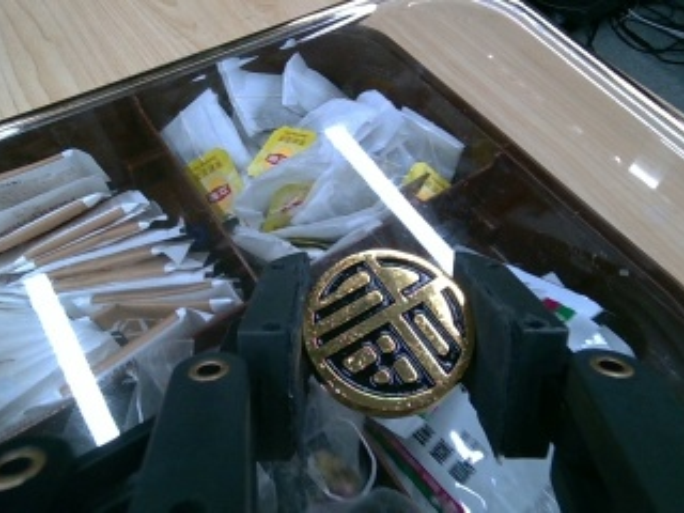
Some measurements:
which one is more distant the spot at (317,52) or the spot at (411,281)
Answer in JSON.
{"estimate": "spot at (317,52)"}

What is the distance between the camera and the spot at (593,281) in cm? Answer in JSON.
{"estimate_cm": 19.8}

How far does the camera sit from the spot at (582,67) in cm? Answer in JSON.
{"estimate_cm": 34.3}

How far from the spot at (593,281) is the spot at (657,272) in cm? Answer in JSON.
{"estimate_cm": 2.5}

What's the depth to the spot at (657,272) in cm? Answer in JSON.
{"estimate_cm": 17.6}

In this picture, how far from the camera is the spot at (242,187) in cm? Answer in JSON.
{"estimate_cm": 21.8}

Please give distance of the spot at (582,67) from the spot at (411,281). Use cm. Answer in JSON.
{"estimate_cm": 33.2}

